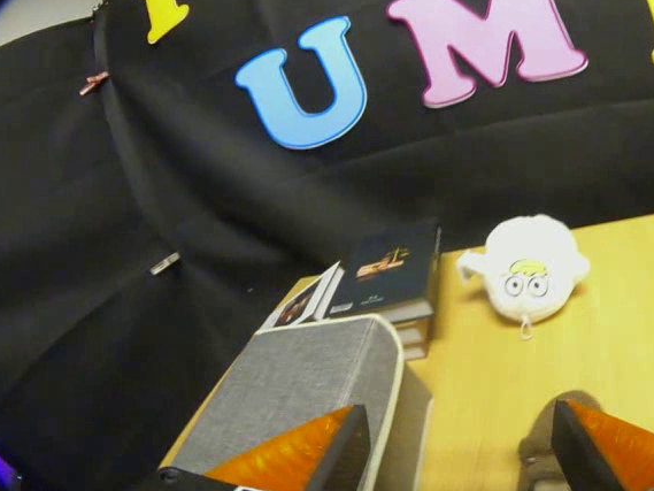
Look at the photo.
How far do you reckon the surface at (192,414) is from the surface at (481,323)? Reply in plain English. Straight-line distance, the surface at (192,414) to the surface at (481,323): 37.9 in.
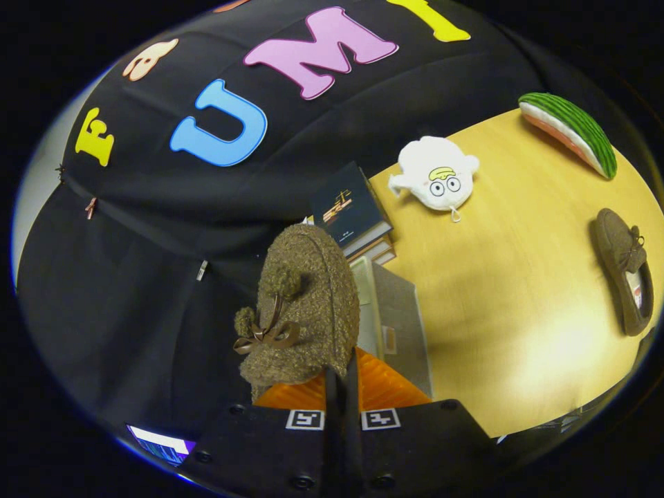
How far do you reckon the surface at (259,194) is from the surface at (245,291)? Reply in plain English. Straight-line distance, the surface at (259,194) to the surface at (245,291): 23.9 in.
